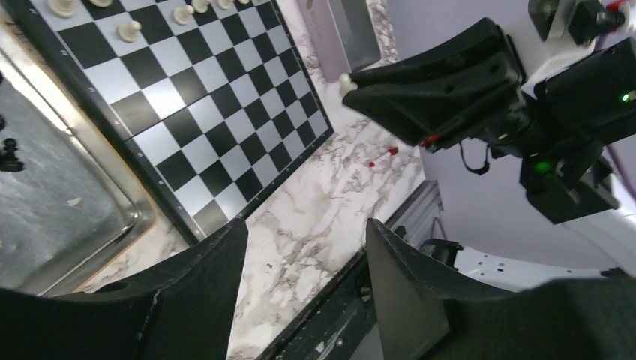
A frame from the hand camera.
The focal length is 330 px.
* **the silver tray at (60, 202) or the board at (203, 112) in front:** silver tray
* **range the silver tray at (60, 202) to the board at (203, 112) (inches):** 6.0
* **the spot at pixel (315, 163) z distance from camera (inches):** 20.1
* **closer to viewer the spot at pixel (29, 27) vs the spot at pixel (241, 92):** spot at pixel (29, 27)
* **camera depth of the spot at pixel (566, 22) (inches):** 8.4
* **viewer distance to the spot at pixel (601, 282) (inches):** 1.4
